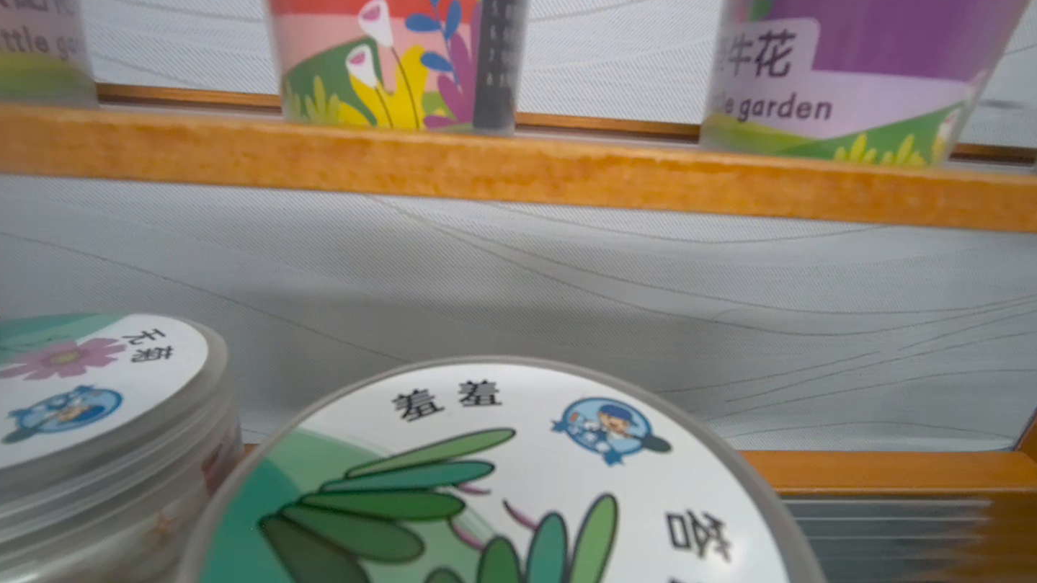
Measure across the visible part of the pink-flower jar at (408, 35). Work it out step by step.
Actual size ~ 4.9 cm
Opposite edges: (274, 35), (523, 35)
Size in the image = 523 - 274 = 249 px
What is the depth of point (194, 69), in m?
0.319
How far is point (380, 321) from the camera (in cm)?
41.2
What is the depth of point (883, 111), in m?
0.096
